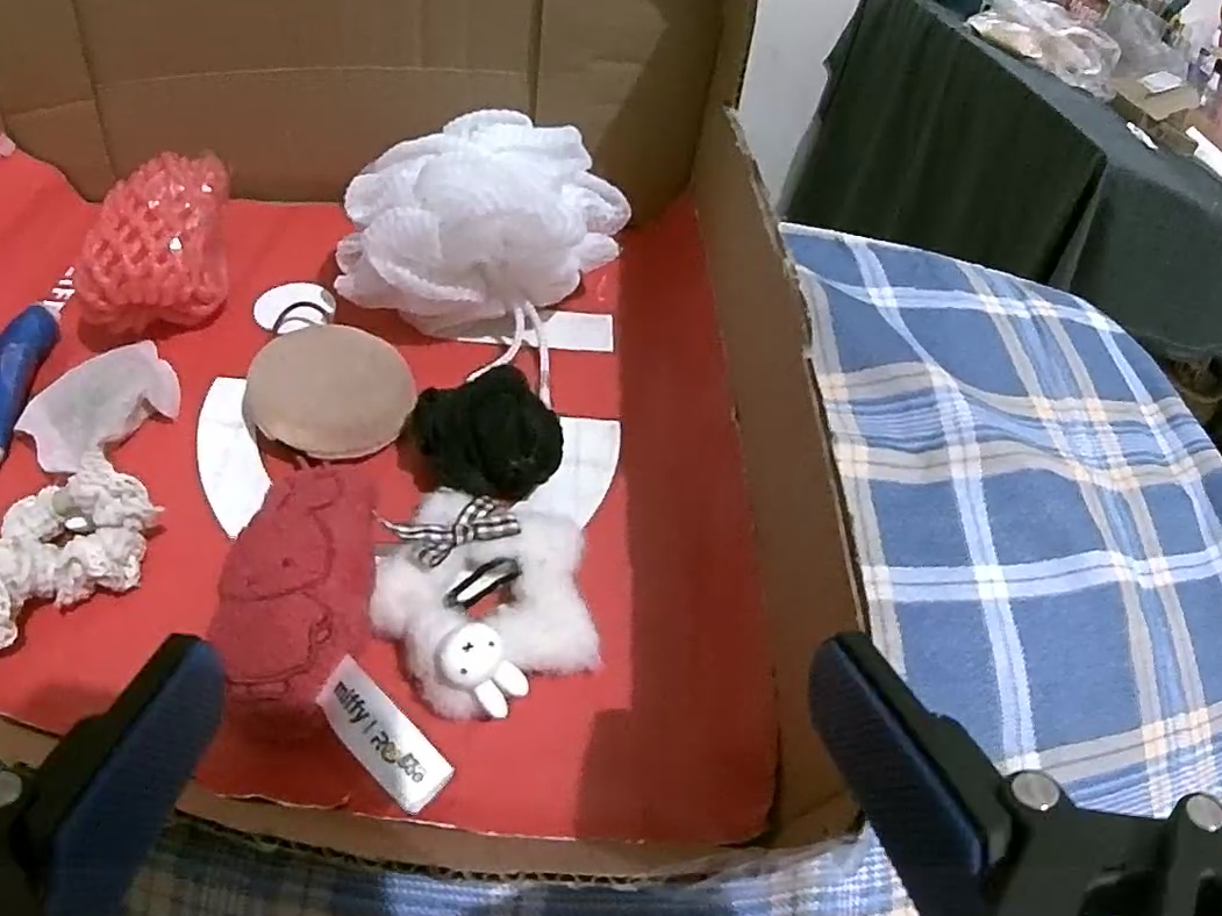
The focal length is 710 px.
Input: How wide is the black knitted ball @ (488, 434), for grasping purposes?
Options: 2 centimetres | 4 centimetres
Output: 4 centimetres
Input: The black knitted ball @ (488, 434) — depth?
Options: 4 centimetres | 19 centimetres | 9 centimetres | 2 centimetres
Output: 19 centimetres
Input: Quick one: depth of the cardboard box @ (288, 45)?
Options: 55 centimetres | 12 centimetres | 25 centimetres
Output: 25 centimetres
